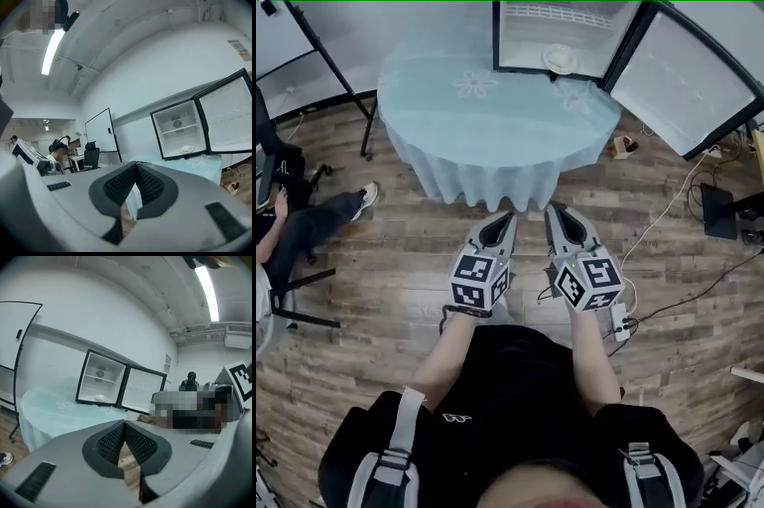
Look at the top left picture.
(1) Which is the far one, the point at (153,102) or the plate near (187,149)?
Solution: The point at (153,102) is the farther one.
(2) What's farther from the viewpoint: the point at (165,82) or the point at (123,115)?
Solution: The point at (123,115).
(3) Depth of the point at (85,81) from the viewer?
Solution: Looks like 2.17m.
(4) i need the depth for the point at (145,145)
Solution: Its depth is about 1.32m.
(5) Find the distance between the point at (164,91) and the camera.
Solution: Estimated at 0.98m.
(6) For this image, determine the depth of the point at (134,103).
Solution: Around 1.30m.
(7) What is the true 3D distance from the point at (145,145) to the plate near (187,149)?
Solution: Approximately 0.87m.
